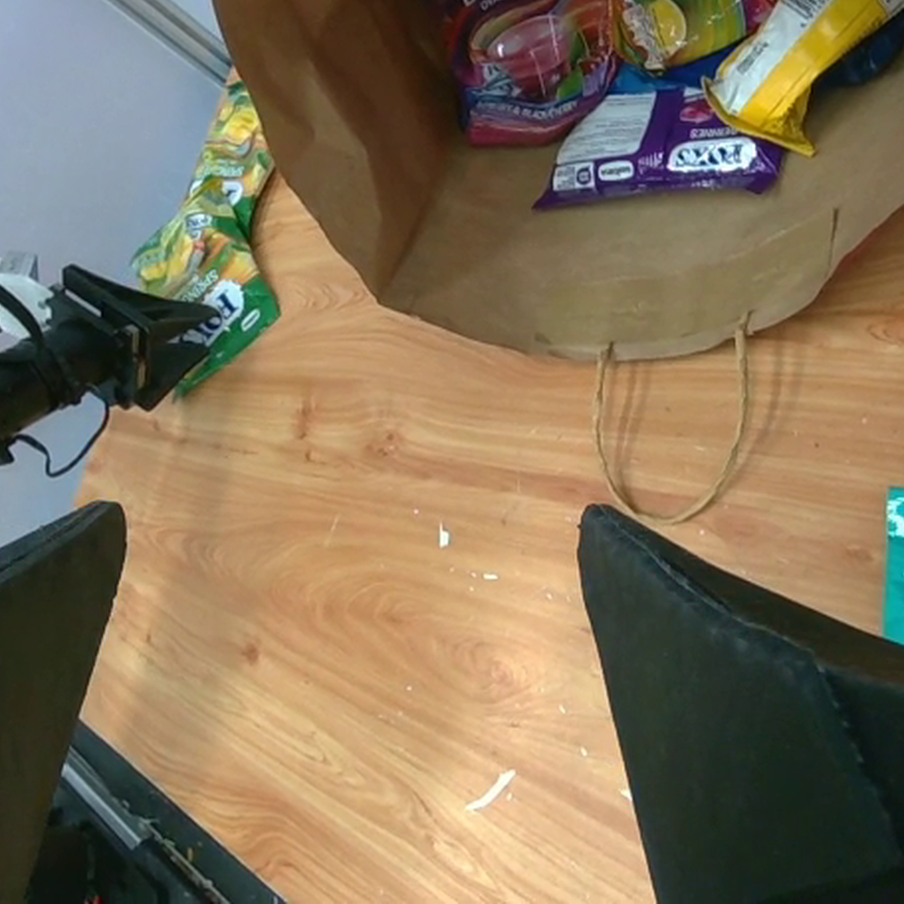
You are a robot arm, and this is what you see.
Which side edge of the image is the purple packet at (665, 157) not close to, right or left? left
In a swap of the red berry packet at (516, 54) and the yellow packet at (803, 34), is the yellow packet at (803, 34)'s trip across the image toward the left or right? left
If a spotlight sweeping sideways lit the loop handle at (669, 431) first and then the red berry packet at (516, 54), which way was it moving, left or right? left
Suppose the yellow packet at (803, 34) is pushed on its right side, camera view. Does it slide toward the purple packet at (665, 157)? yes
